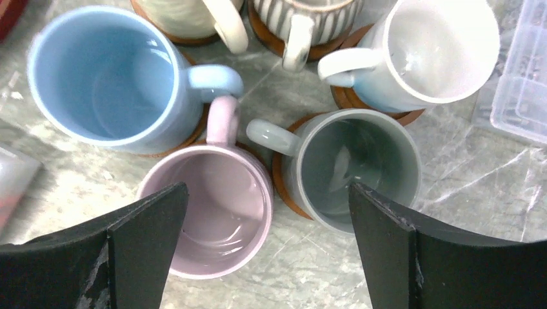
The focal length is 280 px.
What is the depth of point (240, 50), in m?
0.234
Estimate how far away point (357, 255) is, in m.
0.296
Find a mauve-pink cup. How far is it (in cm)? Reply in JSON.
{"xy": [224, 176], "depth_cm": 26.3}
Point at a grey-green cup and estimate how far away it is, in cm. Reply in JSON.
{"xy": [350, 146], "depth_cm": 28.3}
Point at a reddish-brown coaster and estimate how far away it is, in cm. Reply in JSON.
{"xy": [270, 41], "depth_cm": 27.1}
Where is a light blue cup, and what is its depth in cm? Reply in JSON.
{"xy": [120, 91], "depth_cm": 25.6}
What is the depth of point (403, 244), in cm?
8.4
